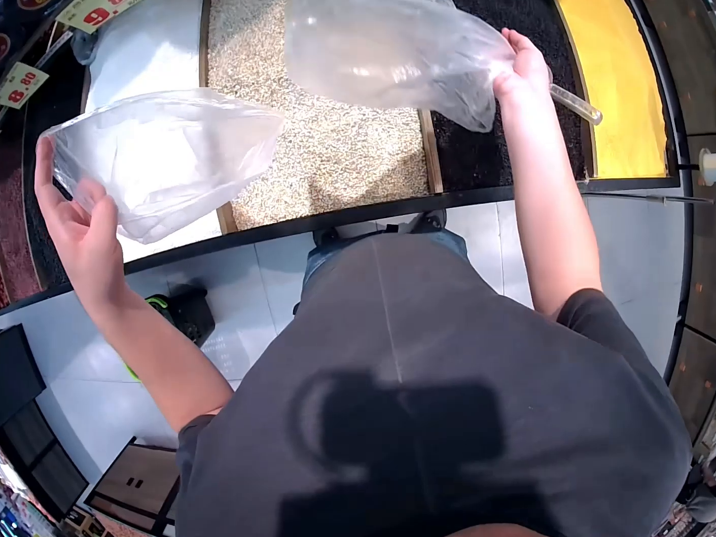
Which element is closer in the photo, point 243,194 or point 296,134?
point 296,134

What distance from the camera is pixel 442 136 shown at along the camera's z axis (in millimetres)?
527

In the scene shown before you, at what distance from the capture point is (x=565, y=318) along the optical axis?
0.252 meters

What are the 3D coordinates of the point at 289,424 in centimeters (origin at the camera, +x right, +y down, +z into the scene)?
(-5.0, 10.9, 19.5)

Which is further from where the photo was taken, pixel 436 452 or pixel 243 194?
pixel 243 194

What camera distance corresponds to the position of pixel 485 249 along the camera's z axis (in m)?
1.453

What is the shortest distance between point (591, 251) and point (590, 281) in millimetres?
38

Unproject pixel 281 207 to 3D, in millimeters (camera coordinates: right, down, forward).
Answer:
(-150, -118, 583)

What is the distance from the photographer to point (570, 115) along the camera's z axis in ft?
1.621

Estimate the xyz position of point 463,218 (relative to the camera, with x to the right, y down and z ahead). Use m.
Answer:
(0.538, -0.258, 1.526)

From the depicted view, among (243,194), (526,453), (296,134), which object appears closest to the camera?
(526,453)

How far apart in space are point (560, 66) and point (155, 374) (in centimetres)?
85.5

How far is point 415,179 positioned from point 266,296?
1185 millimetres

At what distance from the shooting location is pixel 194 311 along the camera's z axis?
1463 mm

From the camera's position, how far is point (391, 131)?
0.545 meters

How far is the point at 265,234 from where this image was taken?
595 mm

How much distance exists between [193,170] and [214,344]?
154.9 cm

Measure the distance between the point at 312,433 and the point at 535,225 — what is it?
11.94 inches

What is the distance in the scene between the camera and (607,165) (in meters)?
0.522

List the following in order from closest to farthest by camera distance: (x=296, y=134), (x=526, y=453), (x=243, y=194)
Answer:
(x=526, y=453) → (x=296, y=134) → (x=243, y=194)

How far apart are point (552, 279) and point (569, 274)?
0.067 ft

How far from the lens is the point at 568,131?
51.1cm
